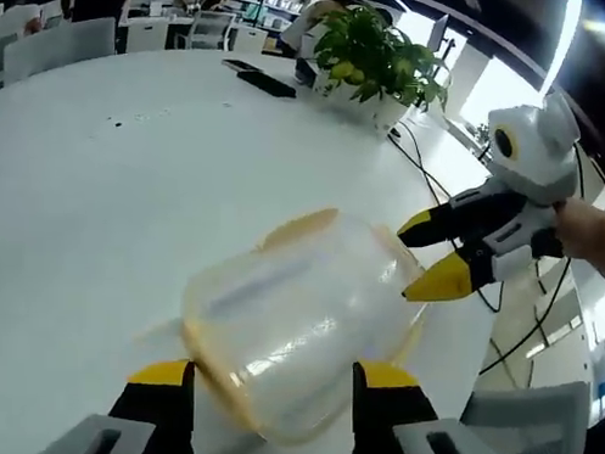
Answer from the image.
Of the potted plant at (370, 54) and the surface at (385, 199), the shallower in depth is the surface at (385, 199).
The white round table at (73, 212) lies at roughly 0.18 meters from the camera.
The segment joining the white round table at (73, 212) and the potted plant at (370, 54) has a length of 0.64 meters.
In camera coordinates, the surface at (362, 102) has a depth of 0.59 meters.
